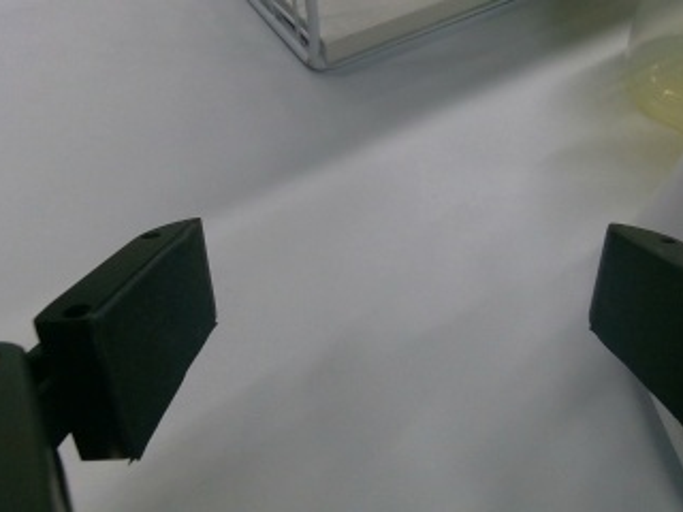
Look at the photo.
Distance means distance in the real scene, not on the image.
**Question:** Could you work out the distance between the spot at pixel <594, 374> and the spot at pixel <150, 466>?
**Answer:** 4.9 inches.

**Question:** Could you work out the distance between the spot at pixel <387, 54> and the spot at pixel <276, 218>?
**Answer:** 3.8 inches.

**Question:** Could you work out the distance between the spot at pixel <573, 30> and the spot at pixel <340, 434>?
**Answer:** 8.1 inches.

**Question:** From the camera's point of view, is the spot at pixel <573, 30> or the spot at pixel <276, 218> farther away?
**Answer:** The spot at pixel <573, 30>.

